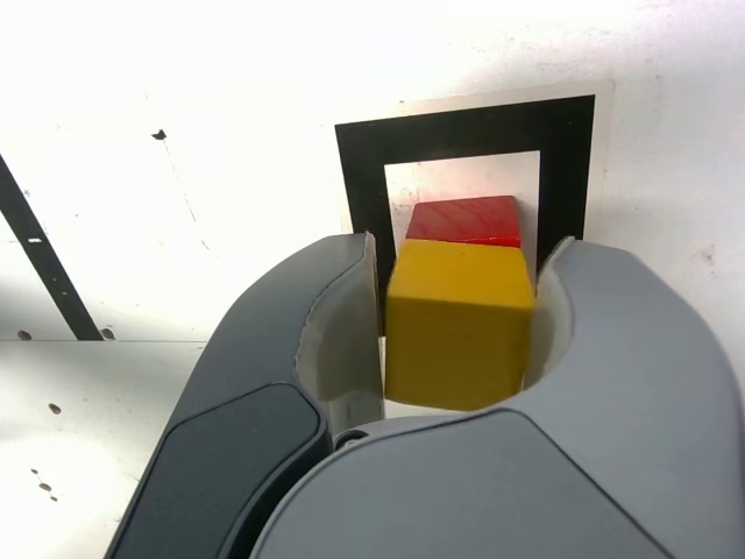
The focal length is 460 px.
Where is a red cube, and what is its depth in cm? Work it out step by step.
Pixel: (465, 219)
Opposite edges: (410, 221), (519, 221)
Size in the image = 519 - 410 = 109 px
Actual size ~ 4.1 cm
Depth = focal length * actual size / size in the image = 460 * 4.1 / 109 = 17.3 cm
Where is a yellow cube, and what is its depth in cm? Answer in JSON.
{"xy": [460, 339], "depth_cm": 12.1}
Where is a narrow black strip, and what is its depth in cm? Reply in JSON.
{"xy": [41, 256], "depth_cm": 25.1}
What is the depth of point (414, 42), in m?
0.164
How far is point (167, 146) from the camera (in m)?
0.203
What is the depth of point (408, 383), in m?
0.129
